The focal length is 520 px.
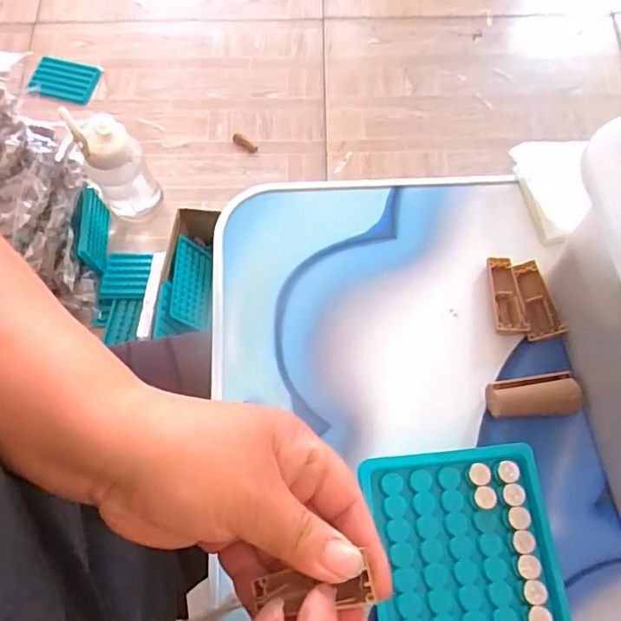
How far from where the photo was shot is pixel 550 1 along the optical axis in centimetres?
110.3

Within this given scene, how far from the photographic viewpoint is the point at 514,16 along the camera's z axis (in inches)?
43.55

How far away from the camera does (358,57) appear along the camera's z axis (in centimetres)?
105.9

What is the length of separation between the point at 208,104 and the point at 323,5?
0.360 meters

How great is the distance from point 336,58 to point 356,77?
62 mm

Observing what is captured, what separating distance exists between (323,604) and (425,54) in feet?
3.591

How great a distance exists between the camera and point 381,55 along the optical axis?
105.9cm

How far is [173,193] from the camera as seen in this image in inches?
37.65

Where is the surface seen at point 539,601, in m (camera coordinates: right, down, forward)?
(0.113, 0.143, 0.256)

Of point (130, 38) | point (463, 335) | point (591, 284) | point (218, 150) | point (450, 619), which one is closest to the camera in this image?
point (450, 619)

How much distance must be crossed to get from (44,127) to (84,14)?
476 millimetres

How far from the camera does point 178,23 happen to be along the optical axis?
3.538ft

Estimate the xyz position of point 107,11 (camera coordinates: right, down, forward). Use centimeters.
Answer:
(-42.4, -62.5, 108.7)

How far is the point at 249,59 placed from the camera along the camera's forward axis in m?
1.064

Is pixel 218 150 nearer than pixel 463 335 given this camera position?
No

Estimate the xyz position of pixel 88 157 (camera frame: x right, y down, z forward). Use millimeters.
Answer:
(-328, -227, 769)

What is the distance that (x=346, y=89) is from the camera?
1038 mm

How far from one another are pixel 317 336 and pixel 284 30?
0.987 metres

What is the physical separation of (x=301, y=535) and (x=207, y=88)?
39.74 inches

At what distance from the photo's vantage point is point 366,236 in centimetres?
34.2

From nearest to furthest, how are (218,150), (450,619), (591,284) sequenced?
(450,619) → (591,284) → (218,150)

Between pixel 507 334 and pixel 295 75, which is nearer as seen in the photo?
pixel 507 334

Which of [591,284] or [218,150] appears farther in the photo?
[218,150]
